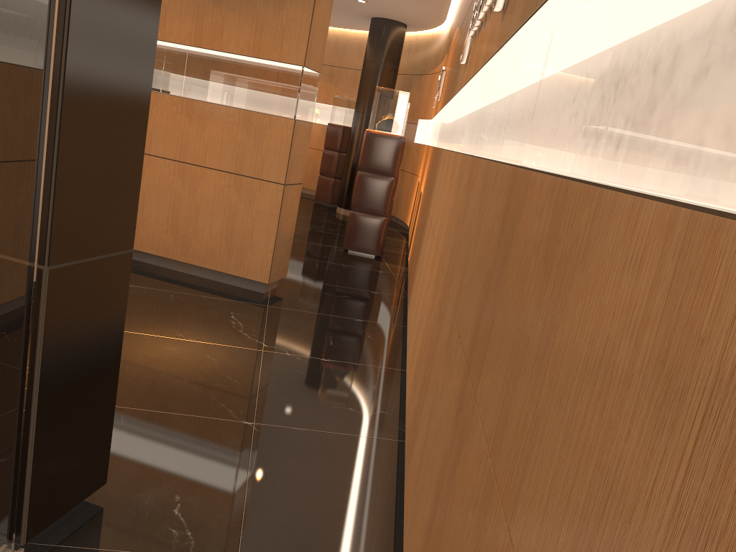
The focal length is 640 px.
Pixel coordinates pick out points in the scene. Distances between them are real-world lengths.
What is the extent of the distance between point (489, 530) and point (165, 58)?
197 inches

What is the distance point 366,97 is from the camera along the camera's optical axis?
10734mm

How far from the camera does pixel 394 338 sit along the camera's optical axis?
484cm

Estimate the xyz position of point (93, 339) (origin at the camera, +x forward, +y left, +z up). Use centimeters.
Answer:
(204, 88, -20)

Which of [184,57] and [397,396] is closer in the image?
[397,396]

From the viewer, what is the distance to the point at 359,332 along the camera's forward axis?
4.82 m

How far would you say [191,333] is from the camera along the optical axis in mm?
4106

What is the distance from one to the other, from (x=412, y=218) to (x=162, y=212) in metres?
4.90

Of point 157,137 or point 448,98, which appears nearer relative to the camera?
point 157,137

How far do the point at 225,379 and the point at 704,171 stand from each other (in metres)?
3.22

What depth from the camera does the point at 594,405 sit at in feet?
2.30

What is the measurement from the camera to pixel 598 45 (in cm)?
101

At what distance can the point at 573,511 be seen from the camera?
70 centimetres

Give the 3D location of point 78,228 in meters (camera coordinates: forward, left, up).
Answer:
(1.84, 0.83, 0.14)

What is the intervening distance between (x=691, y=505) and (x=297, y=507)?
2217mm

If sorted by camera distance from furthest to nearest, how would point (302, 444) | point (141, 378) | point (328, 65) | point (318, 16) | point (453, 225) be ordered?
point (328, 65) > point (318, 16) > point (141, 378) > point (302, 444) > point (453, 225)

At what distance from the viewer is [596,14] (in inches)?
41.6

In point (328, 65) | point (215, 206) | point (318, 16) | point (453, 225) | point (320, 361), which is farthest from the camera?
point (328, 65)

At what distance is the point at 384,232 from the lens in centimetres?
775

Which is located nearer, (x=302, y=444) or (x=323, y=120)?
(x=302, y=444)

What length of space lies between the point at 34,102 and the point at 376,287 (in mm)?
4851

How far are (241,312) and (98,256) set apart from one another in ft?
9.18

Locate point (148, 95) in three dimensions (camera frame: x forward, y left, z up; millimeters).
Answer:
(2009, 692, 567)
